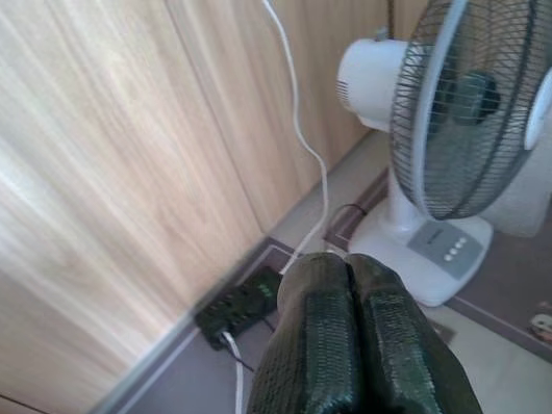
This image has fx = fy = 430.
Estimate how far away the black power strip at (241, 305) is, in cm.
91.1
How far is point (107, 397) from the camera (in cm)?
81.2
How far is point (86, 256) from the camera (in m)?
0.639
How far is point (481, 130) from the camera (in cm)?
54.8
